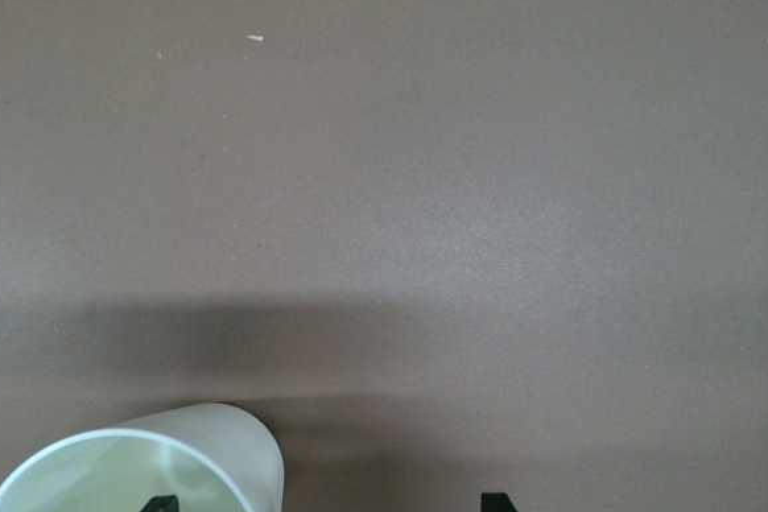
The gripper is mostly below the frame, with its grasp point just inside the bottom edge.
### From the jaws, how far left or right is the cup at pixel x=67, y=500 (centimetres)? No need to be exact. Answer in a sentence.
The side offset from the fingertips to the cup at pixel x=67, y=500 works out to 8 centimetres to the left.

